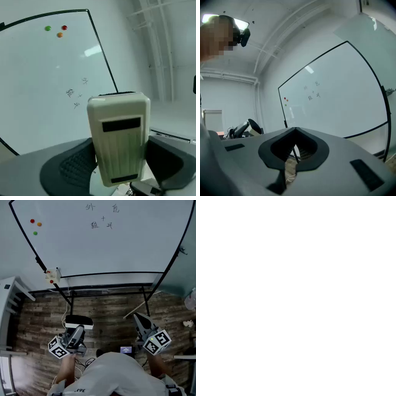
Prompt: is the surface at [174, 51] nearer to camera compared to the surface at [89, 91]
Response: Nope

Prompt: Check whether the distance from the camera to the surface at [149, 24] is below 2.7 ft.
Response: Nope

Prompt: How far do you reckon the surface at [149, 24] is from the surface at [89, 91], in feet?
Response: 5.9

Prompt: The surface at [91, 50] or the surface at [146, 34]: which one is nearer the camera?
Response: surface at [91, 50]

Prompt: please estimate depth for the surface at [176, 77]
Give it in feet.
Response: 5.8

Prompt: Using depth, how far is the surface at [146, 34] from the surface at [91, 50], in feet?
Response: 6.3

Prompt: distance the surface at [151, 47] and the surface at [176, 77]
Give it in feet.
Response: 3.2

